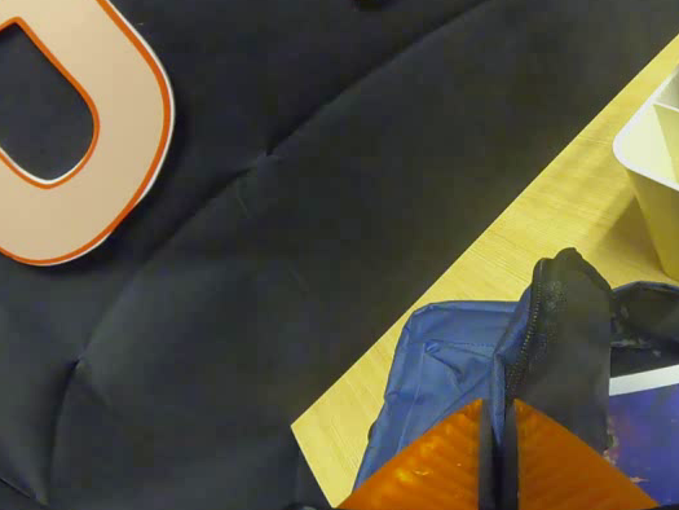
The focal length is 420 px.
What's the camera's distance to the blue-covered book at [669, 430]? 20.2 centimetres.
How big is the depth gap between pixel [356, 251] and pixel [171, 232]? 10.6 centimetres.
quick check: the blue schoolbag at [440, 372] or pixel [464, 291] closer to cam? The blue schoolbag at [440, 372].
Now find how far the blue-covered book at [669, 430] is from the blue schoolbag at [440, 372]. 20.1 centimetres.
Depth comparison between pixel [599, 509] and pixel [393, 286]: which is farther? Pixel [393, 286].
